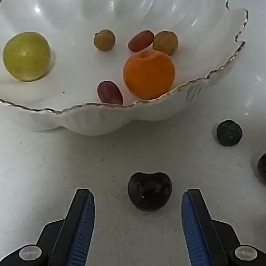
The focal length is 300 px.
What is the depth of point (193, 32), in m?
0.313
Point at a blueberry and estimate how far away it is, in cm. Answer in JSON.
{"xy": [229, 133], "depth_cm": 23.6}
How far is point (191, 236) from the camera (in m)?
0.098
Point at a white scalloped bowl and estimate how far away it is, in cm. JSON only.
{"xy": [25, 5], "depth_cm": 33.3}
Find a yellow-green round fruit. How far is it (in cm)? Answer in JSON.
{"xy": [26, 57], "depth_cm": 26.4}
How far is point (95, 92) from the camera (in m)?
0.276
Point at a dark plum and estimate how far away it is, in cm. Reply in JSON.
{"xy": [149, 191], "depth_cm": 19.2}
